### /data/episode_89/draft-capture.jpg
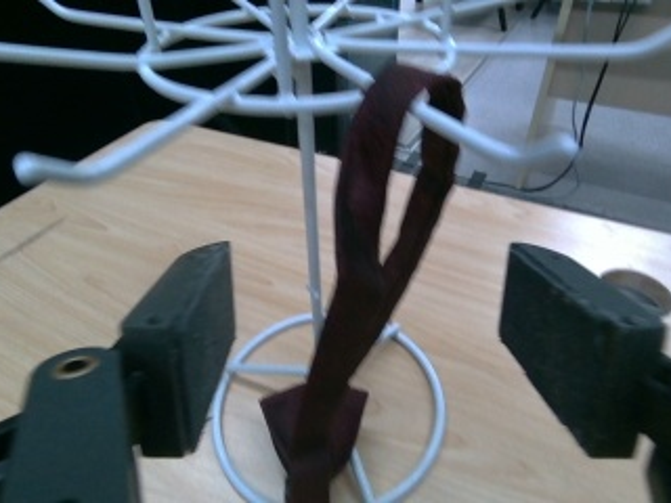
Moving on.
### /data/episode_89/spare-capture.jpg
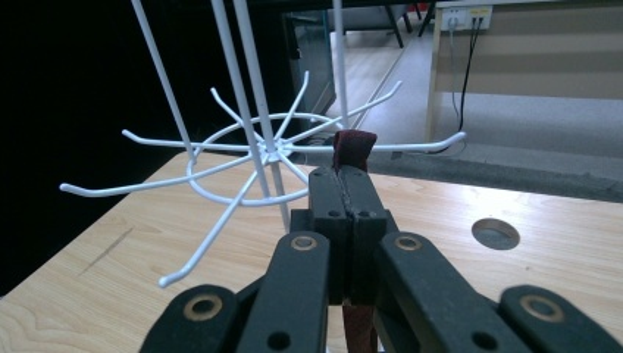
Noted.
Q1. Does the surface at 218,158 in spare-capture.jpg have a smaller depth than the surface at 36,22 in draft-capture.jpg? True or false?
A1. true

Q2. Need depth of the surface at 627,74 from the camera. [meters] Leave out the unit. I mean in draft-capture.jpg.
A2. 1.205

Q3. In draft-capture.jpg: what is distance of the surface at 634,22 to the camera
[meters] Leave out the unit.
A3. 1.134

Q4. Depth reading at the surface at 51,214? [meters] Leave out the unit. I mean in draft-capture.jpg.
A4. 0.431

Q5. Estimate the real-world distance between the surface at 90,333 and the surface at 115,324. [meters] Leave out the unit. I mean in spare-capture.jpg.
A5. 0.026

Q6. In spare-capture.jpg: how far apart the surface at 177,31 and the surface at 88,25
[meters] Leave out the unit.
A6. 0.431

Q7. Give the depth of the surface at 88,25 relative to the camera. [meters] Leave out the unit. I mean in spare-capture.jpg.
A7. 0.975

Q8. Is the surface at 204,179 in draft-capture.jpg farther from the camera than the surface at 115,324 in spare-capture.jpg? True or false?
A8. true

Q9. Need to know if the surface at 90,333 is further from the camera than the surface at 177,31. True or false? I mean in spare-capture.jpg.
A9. false

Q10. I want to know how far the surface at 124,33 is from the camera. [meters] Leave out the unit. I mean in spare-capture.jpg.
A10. 1.088

